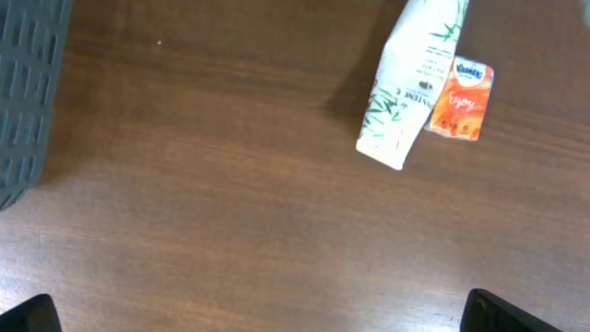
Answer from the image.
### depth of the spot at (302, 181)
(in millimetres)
Depth: 424 millimetres.

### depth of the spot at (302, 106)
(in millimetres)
Depth: 421 millimetres.

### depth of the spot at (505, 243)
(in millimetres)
Depth: 452 millimetres.

